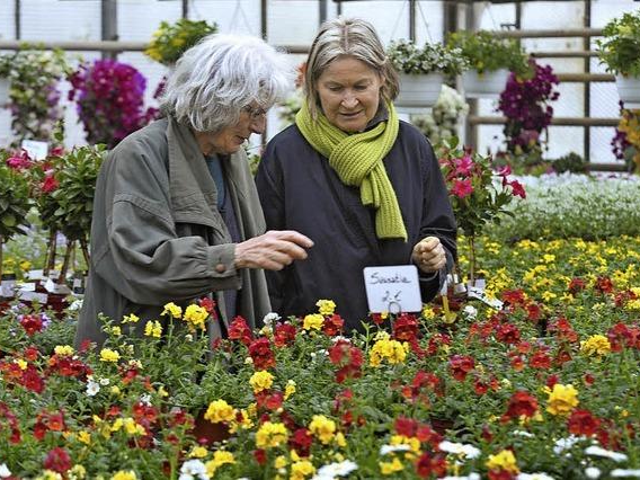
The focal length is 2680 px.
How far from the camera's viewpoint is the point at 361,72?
6484 millimetres

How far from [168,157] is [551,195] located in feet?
33.5

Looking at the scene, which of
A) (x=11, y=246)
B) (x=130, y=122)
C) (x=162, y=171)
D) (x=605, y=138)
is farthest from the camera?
(x=605, y=138)

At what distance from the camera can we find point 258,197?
21.4ft

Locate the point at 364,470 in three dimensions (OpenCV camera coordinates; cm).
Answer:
(7, 37, 435)

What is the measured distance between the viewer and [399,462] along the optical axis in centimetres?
404

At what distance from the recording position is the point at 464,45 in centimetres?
1947

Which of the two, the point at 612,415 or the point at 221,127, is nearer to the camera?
the point at 612,415

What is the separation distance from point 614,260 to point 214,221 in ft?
16.3

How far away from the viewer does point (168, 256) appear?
5698 millimetres

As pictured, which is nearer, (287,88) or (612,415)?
(612,415)

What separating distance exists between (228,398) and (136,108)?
14.1 m

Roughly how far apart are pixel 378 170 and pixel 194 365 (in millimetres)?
1218

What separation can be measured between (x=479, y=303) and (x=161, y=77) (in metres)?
14.9

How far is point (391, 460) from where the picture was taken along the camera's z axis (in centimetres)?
438

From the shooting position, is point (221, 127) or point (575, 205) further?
point (575, 205)

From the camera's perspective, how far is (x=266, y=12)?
2262 centimetres

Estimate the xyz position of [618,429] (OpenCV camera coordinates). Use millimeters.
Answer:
(496, 316, 4465)

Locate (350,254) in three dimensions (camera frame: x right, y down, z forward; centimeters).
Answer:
(8, 3, 661)

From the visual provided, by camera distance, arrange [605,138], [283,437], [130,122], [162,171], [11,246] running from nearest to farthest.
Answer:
[283,437], [162,171], [11,246], [130,122], [605,138]

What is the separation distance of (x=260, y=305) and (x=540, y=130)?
54.7 feet

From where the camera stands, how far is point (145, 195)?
5.82m

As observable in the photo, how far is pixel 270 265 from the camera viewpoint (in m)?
5.70
